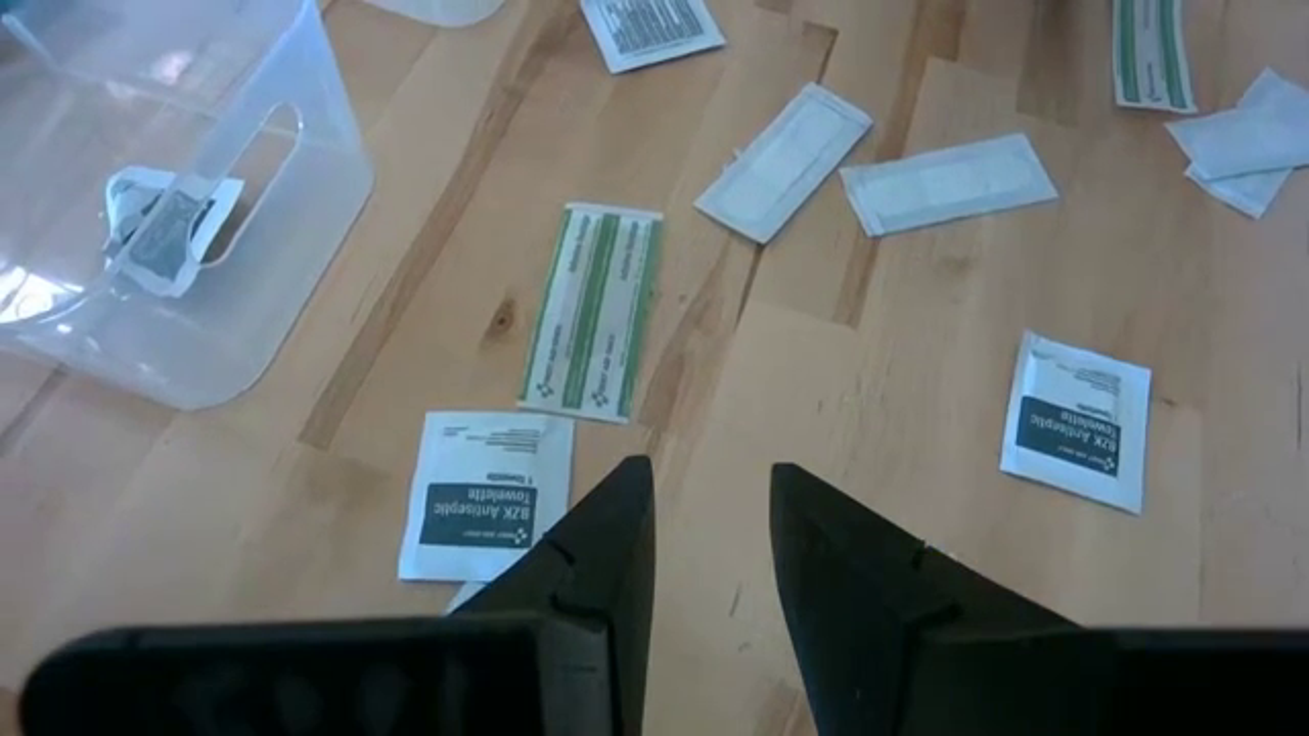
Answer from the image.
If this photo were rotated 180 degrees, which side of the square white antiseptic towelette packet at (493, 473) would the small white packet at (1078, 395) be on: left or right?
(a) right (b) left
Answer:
(b)
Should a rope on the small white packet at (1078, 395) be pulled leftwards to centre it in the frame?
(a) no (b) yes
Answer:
(b)
